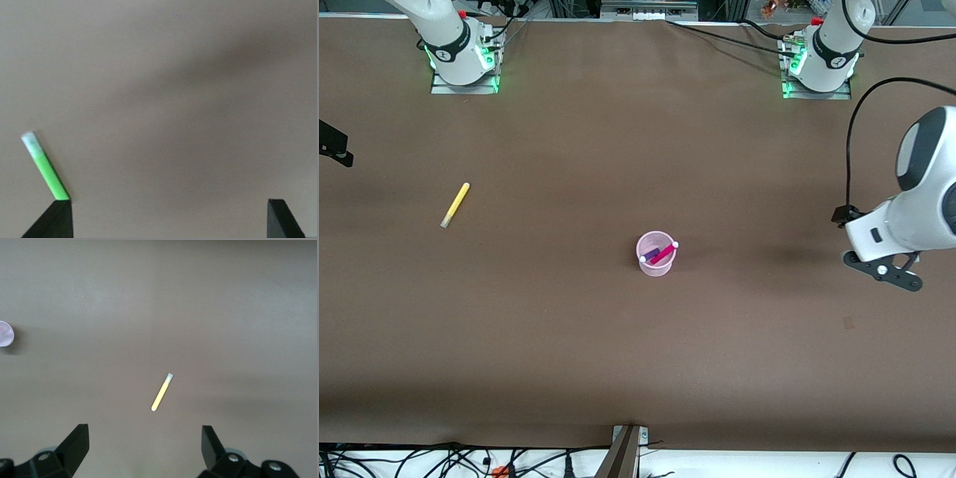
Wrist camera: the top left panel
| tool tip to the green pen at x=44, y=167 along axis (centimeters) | 30.1 |
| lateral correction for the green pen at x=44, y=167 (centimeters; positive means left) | 20.2 |
